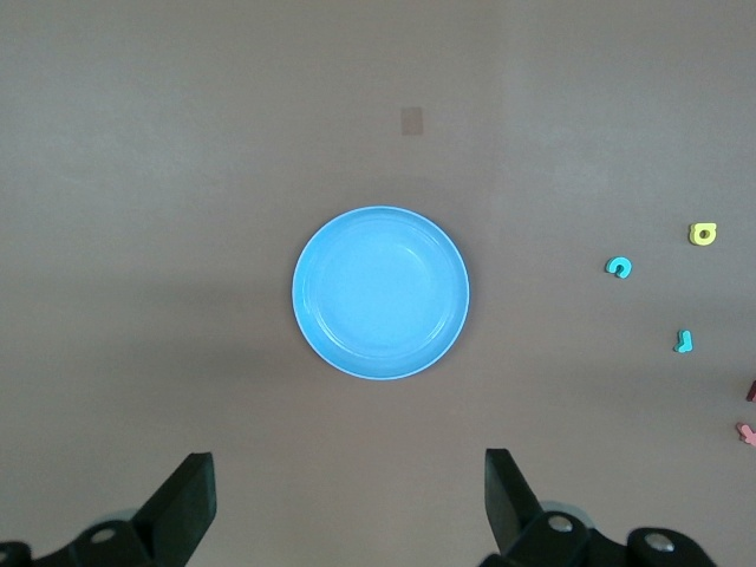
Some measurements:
Query: Check the distance from my fingertips to the blue plate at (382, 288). Measure in mm. Leave out the unit.
Result: 375
